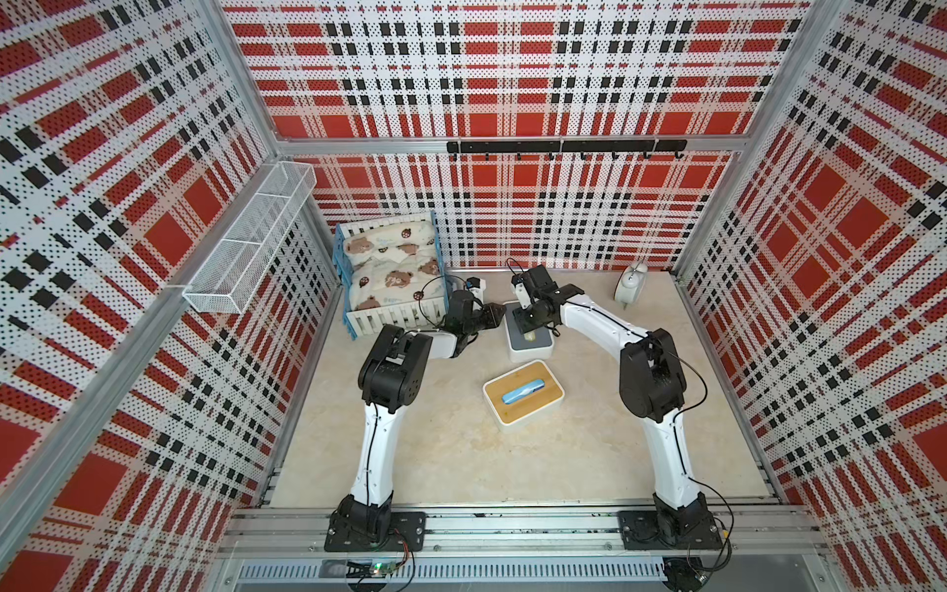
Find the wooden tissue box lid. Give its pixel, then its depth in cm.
(513, 395), 89.8 cm
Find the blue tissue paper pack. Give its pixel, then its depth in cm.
(513, 395), 89.8 cm
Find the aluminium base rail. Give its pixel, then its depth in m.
(467, 548), 0.743 m
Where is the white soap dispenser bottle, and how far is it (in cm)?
(631, 283), 105.2 cm
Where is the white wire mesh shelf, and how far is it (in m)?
(226, 285), 0.695 m
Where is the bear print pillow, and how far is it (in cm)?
(398, 263), 114.5 cm
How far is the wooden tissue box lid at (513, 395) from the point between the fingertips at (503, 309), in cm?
26.8
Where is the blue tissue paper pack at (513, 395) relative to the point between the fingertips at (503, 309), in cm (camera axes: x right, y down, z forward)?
2.0, 21.3, -16.4
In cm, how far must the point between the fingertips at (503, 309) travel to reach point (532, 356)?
16.4
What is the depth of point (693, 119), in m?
0.888
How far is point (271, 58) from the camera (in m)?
0.778
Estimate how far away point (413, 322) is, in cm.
107.1
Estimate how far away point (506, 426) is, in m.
0.857
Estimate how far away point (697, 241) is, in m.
1.139
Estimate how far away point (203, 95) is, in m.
0.711
